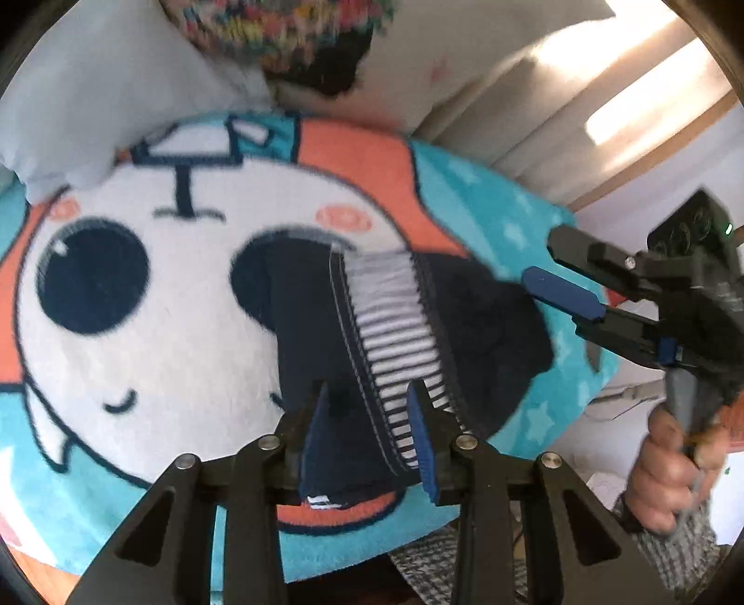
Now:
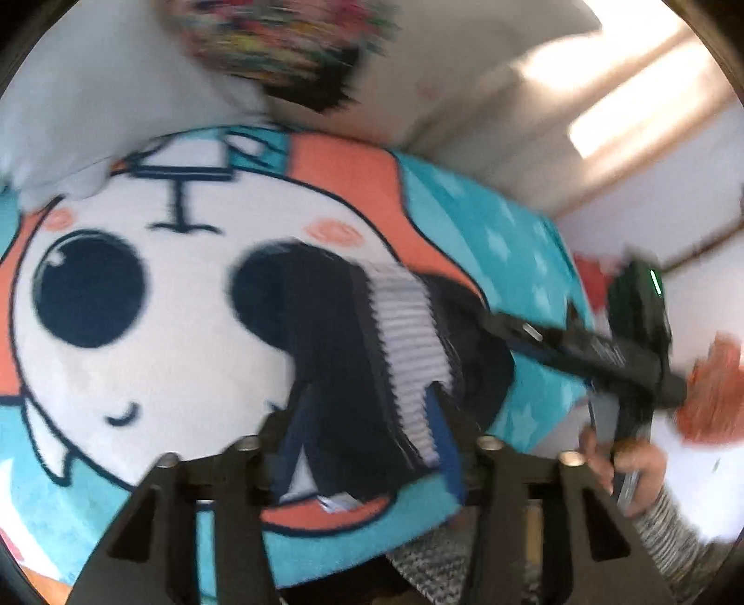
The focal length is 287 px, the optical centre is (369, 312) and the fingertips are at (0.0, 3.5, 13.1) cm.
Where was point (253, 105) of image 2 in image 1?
[257, 91]
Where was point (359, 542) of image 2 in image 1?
[360, 541]
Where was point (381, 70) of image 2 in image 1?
[389, 53]
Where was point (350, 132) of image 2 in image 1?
[358, 117]
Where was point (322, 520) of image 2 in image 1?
[323, 517]
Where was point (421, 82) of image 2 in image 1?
[430, 66]
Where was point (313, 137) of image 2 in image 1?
[320, 123]
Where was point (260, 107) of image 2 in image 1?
[264, 93]
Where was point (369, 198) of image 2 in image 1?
[381, 184]
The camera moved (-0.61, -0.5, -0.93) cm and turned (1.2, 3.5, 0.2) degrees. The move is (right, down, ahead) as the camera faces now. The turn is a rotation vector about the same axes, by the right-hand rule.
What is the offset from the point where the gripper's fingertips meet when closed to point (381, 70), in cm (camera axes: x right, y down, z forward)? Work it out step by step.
Match in image 1: (389, 53)
Lens distortion: too large to triangulate
Depth by eye ≈ 16.3 cm
Right of the camera ≈ 1.0 cm
Down from the camera ≈ -18.8 cm
From the fingertips = (right, down, depth) - fingertips = (1.0, -18.8, 16.3) - (0.0, 3.5, 13.1) = (1.0, -22.3, 3.2) cm
If I closed now, would that point be between the fingertips? no
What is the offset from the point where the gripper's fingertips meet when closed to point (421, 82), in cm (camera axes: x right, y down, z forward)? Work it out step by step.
Match in image 1: (430, 66)
Lens distortion: too large to triangulate
Depth by eye ≈ 18.1 cm
Right of the camera ≈ 4.4 cm
Down from the camera ≈ -19.4 cm
From the fingertips = (right, down, depth) - fingertips = (4.4, -19.4, 18.1) - (0.0, 3.5, 13.1) = (4.4, -22.9, 5.0) cm
If I closed now, would that point be between the fingertips? no
